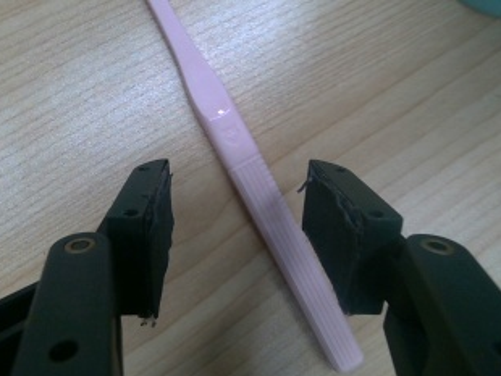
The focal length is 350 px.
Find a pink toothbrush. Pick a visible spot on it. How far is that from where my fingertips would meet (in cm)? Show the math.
Where the fingertips would meet: pixel (248, 213), depth ≈ 11.2 cm
Pink toothbrush: pixel (215, 108), depth ≈ 11.7 cm
Ahead = object depth - fingertip depth = 11.7 - 11.2 = 0.5 cm
Right of the fingertips ≈ -1.0 cm
Down from the fingertips ≈ -3.5 cm
Total distance = sqrt(ahead^2 + right^2 + down^2) = sqrt(0.5^2 + (-1.0)^2 + (-3.5)^2) = 3.7 cm
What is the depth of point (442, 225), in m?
0.134
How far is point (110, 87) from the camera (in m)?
0.114
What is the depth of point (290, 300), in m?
0.127
